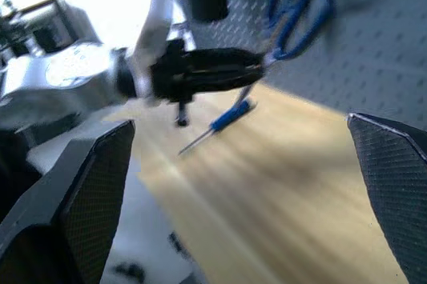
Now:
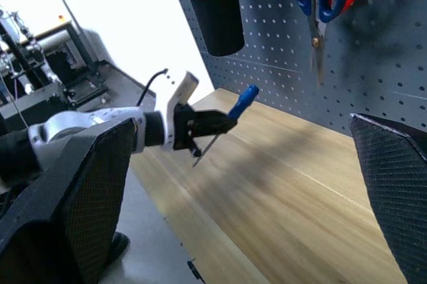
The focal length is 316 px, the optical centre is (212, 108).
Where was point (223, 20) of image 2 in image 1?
out of view
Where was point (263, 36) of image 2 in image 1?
[248, 9]
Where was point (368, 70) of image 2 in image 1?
[348, 39]
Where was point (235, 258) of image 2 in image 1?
[211, 221]
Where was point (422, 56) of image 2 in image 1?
[400, 24]
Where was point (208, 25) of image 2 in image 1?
out of view
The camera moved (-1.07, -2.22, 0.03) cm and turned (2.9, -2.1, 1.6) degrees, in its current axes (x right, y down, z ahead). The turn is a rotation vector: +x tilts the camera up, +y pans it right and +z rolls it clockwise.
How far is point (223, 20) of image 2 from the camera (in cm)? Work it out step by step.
Same point in image 1: out of view, so can't triangulate
Estimated depth ≈ 46.1 cm
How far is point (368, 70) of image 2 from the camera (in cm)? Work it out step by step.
Same point in image 1: (348, 39)
Lens distortion: small
Corrected for the turn = (348, 39) rotated by (-2.9, 2.1, -1.6) degrees = (359, 51)
Parallax in y = 51 − 70 = -19 px
Pixels from centre = 51 − 108 = -57 px
Depth = (focal length × move down − pixels from centre × move ahead) / parallax = (316 × (-2.22) − (-57) × 0.03) / (-19) = (-701.52 − (-1.71)) / (-19) = -699.81 / (-19) = 36.8 cm
